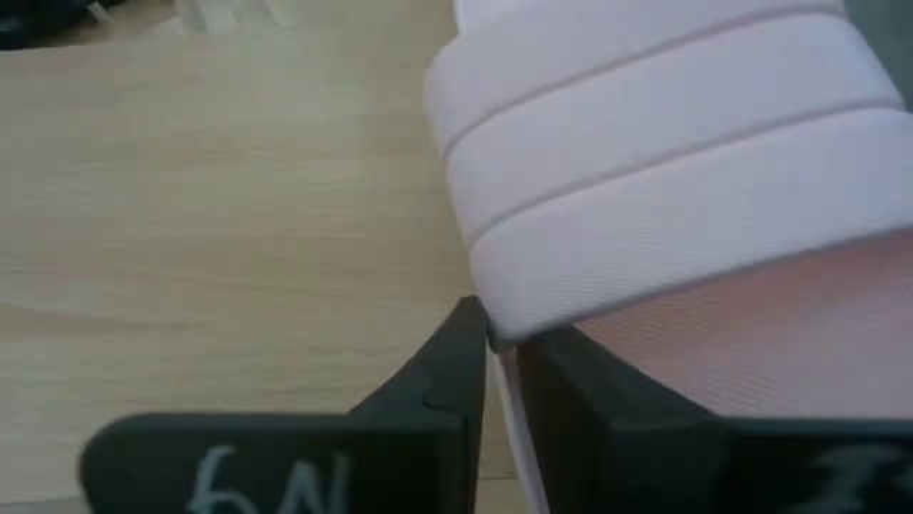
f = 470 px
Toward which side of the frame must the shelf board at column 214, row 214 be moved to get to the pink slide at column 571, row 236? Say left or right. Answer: right
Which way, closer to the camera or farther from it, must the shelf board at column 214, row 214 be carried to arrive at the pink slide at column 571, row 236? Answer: closer
